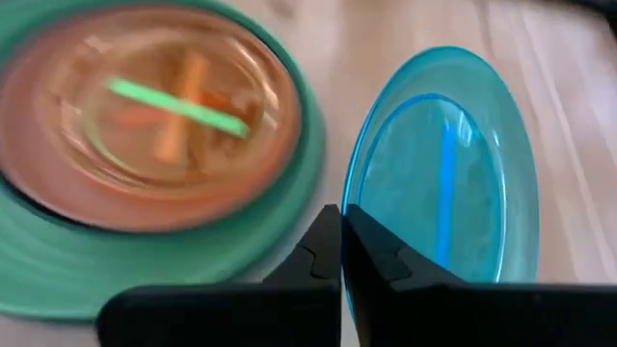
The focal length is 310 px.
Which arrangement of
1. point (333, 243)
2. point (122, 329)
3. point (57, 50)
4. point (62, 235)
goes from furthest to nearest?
1. point (57, 50)
2. point (62, 235)
3. point (333, 243)
4. point (122, 329)

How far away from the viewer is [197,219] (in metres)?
0.172

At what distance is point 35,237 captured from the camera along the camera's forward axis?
0.156 meters

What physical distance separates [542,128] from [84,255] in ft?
1.390

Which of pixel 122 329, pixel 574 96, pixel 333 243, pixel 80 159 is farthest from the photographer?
pixel 574 96

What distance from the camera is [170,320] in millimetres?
36

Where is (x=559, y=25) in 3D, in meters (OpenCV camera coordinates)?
(0.364, -0.212, 0.449)

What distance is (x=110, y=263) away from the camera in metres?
0.159

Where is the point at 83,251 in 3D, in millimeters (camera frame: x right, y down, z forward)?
(-114, 40, 159)

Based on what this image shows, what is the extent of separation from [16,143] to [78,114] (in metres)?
0.036

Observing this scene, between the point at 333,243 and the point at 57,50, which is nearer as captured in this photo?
the point at 333,243

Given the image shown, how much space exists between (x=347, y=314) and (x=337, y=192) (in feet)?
0.294

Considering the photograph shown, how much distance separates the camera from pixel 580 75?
40.5cm

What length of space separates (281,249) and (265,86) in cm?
12.2

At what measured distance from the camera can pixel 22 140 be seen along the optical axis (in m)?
0.173

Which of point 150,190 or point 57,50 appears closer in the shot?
point 150,190

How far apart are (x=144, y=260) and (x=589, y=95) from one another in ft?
1.676

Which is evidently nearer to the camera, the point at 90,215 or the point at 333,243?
the point at 333,243

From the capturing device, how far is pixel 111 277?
157 mm

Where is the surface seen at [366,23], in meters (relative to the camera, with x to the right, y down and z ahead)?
(0.067, -0.169, 0.355)

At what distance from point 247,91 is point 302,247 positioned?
188 mm

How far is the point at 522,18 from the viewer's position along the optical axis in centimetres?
43.5

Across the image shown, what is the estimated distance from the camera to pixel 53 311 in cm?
14.2
